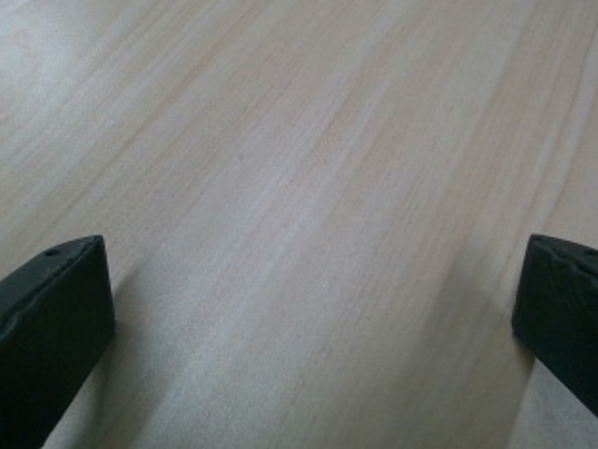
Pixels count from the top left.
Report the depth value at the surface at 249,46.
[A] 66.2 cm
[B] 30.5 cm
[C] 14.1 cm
C
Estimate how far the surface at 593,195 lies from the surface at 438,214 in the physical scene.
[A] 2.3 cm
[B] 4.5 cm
B
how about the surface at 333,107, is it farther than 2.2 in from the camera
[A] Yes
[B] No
A
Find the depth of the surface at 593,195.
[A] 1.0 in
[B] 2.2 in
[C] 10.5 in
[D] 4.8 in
D
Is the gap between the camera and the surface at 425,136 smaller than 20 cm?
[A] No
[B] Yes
B
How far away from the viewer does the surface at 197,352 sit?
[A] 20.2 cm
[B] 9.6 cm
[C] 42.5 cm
B
